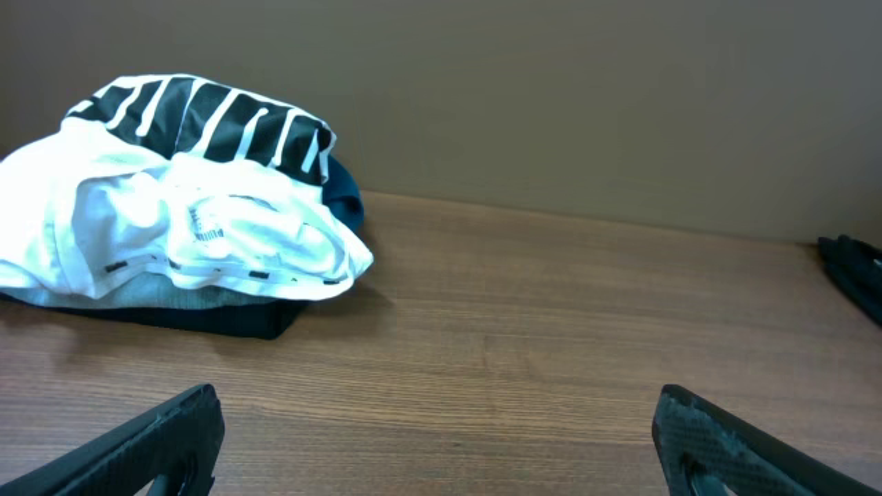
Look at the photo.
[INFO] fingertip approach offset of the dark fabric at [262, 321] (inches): 8.1
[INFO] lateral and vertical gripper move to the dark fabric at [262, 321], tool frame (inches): 5.3 left, 4.9 down
